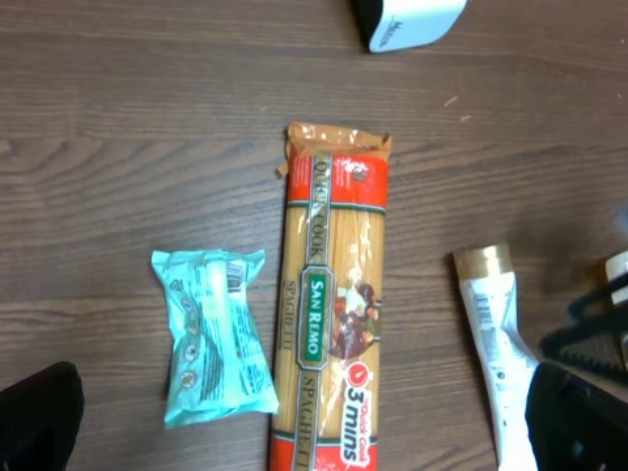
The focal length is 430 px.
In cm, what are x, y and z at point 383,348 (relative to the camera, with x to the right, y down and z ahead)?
(6.1, 10.0, 37.7)

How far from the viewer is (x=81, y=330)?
308mm

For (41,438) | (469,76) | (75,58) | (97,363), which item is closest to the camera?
(41,438)

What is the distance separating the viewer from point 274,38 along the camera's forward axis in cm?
38.6

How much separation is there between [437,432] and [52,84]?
1.432 ft

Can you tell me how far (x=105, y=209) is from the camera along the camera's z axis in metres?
0.324

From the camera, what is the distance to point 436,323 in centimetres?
39.5

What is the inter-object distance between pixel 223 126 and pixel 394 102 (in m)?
0.168

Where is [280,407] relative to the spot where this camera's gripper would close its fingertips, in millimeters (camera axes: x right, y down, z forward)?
(-21, 97, 227)

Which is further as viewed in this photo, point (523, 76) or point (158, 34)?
point (523, 76)

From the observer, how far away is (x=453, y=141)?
42.8 cm

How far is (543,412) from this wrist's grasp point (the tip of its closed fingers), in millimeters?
51

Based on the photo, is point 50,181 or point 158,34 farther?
point 158,34

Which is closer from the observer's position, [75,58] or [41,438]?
[41,438]

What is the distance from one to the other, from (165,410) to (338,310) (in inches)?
5.98

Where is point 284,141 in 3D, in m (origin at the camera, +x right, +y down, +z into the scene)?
(-0.027, -0.083, 0.375)

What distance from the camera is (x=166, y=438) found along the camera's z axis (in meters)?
0.315

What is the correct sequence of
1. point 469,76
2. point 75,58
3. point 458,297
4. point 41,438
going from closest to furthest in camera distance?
1. point 41,438
2. point 75,58
3. point 458,297
4. point 469,76

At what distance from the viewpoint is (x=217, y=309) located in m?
0.309

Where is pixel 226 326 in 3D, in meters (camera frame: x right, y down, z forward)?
(-0.064, 0.067, 0.309)

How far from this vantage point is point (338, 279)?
336mm

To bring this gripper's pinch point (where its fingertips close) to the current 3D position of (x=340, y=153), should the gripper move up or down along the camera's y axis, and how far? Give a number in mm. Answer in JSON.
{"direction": "up", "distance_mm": 102}

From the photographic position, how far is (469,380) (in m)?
0.397

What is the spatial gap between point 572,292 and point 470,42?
11.08 inches

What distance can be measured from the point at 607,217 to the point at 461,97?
0.699 ft

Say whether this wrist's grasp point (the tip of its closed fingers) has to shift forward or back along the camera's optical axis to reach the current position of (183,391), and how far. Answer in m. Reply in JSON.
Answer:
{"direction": "forward", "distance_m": 0.206}
